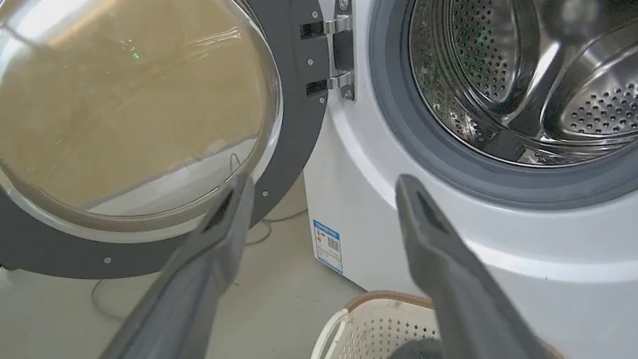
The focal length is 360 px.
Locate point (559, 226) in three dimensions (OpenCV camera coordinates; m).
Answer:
(0.268, 0.053, 0.393)

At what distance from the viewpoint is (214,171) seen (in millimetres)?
404

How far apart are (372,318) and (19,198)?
46.7cm

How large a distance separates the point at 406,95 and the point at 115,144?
368 millimetres

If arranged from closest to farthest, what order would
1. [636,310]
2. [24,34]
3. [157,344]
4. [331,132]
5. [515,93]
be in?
1. [157,344]
2. [24,34]
3. [636,310]
4. [331,132]
5. [515,93]

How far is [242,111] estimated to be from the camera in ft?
1.285

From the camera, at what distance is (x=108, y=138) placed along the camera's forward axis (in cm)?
34.5

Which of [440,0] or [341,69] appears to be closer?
[341,69]

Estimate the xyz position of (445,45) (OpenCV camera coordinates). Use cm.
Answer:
(27.7, -29.3, 76.5)

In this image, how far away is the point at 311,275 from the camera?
0.787 metres

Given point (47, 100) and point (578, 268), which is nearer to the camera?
point (47, 100)

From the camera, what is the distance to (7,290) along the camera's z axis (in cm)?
80.9

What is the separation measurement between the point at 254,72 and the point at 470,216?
328 mm

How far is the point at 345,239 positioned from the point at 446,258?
1.936 feet

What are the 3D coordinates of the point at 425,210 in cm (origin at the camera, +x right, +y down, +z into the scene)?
(2.8, 0.8, 9.4)

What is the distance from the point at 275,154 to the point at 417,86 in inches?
9.15

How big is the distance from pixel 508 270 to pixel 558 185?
0.414 feet

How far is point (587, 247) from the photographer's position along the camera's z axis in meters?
0.380

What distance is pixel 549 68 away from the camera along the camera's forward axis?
0.651m

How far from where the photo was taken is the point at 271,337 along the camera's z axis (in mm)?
667

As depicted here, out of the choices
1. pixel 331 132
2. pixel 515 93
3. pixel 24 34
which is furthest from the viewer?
pixel 515 93

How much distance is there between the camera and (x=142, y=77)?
340 mm
